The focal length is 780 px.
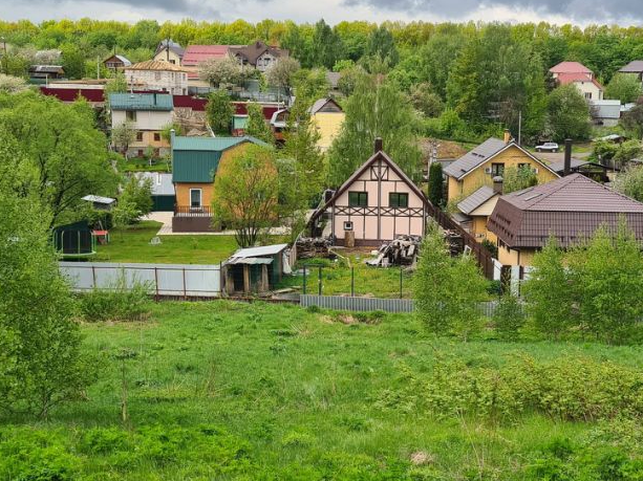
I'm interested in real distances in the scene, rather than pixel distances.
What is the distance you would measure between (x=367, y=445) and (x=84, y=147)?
36137 millimetres

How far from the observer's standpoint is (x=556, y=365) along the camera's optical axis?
15.2 metres

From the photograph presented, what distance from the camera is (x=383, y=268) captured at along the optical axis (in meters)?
39.6

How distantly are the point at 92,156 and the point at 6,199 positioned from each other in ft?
98.3

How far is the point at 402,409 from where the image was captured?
1418cm

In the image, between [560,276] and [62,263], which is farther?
[62,263]

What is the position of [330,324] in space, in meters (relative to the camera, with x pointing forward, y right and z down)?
(28.19, 0.39, 3.06)

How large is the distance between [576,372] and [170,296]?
875 inches

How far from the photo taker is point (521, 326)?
26.3 m

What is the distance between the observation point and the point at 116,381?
1812cm

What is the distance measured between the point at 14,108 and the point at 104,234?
27.5ft

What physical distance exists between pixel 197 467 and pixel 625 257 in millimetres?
20397

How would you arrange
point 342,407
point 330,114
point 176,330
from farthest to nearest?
point 330,114, point 176,330, point 342,407

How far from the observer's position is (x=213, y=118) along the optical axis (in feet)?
262

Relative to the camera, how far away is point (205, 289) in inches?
1322

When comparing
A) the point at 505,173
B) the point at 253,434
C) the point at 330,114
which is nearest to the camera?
the point at 253,434

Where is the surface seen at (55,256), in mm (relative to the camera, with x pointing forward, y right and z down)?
(15606, -5098, 320)

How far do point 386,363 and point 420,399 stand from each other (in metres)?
4.87

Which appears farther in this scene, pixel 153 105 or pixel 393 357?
pixel 153 105

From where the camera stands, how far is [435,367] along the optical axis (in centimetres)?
1640

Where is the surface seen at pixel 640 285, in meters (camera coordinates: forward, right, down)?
(25.30, 10.79, 1.53)

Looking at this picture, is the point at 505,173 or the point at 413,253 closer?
the point at 413,253

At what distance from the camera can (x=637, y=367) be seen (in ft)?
56.5
